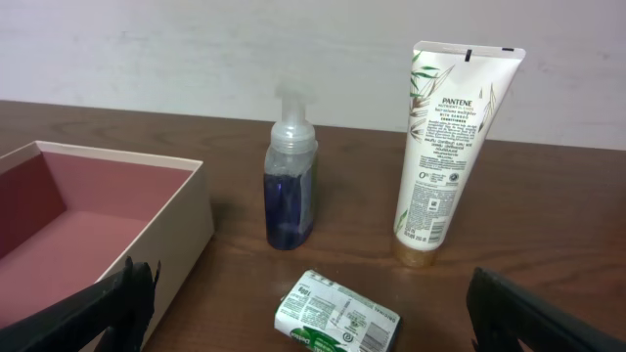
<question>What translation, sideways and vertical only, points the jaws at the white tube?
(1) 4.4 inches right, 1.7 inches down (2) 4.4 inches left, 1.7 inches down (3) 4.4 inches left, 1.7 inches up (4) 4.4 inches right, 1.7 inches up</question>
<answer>4</answer>
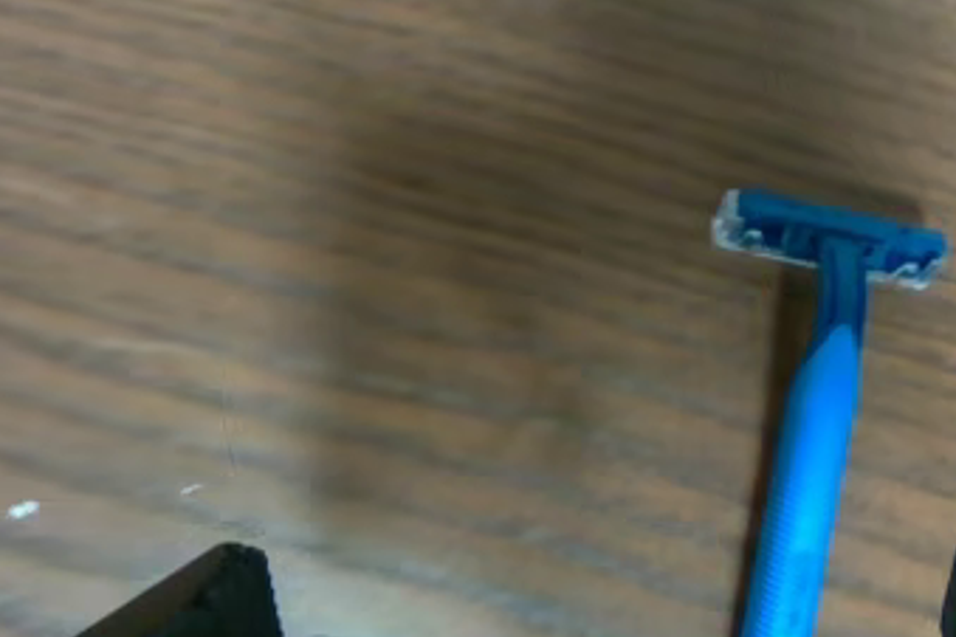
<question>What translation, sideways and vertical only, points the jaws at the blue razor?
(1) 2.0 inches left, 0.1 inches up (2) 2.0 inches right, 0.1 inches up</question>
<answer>2</answer>
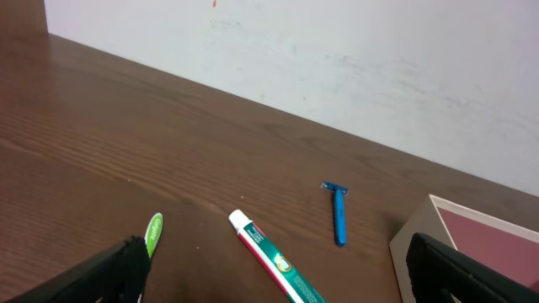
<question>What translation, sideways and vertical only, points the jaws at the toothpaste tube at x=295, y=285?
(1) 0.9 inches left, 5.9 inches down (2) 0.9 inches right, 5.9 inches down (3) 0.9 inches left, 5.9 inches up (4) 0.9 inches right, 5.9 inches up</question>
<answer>2</answer>
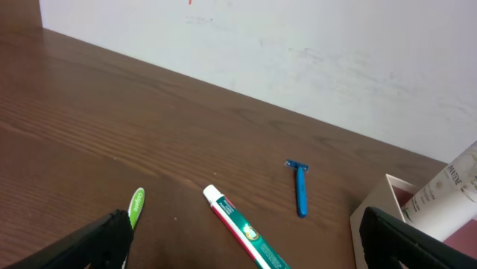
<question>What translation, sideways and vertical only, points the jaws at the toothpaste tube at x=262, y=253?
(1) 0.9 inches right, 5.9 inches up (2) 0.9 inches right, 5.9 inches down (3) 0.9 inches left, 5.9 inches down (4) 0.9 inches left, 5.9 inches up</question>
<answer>2</answer>
